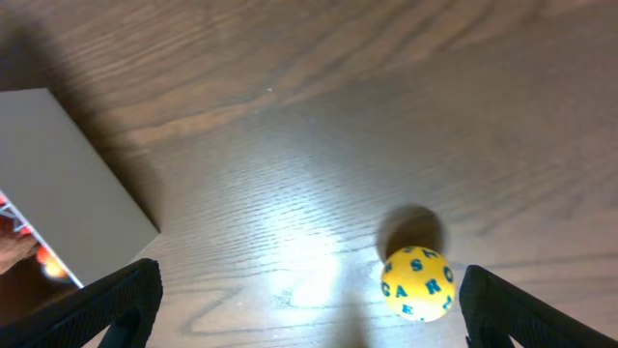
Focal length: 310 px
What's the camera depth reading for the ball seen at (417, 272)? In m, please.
0.271 m
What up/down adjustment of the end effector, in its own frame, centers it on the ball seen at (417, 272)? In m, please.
Down by 0.120 m
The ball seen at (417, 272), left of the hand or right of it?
Right
